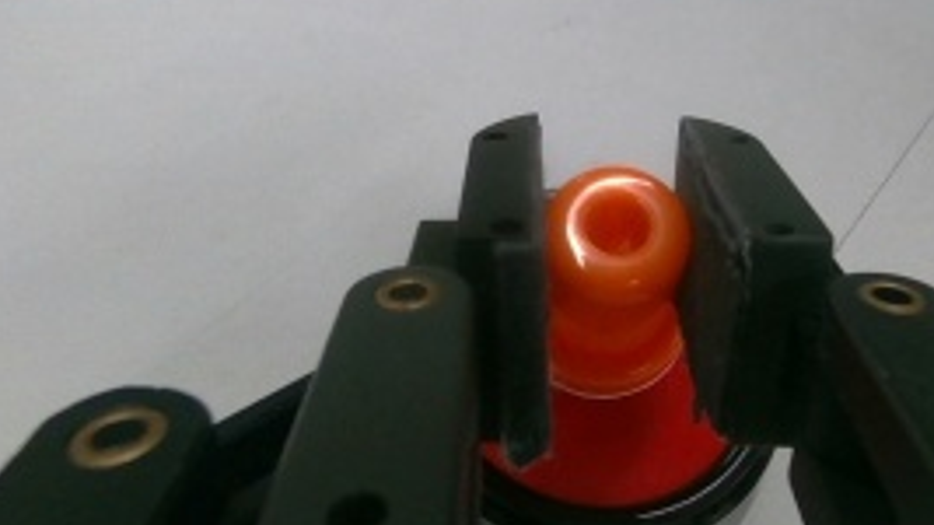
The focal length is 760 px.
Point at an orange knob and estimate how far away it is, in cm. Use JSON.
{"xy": [613, 215], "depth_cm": 10.0}
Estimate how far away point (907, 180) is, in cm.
18.1
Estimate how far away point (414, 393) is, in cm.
6.1
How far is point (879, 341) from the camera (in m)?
0.066
